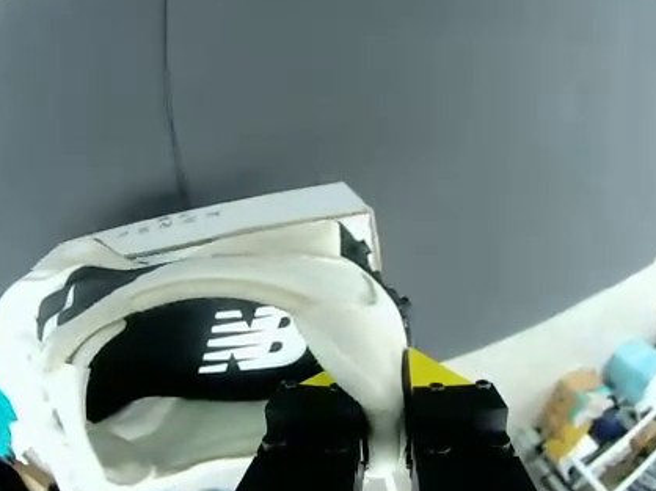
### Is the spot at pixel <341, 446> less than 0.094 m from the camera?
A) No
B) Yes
B

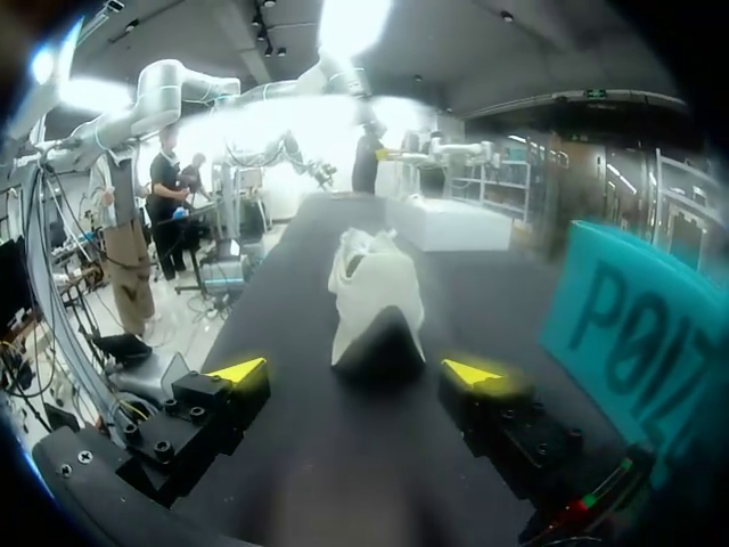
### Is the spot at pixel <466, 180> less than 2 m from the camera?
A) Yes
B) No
B

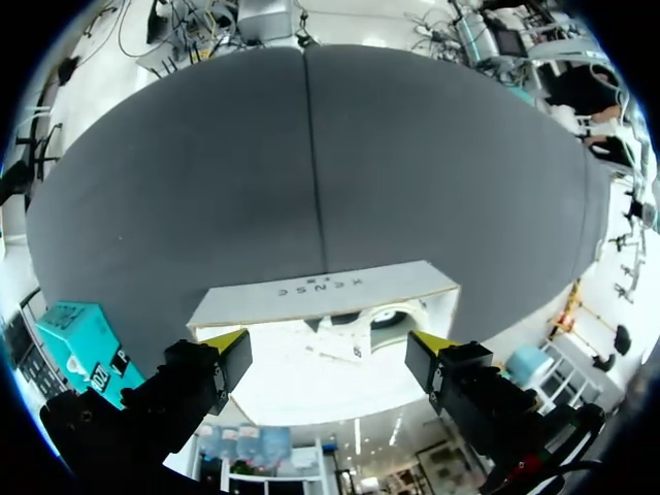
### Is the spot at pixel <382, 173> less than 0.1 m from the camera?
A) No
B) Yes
A

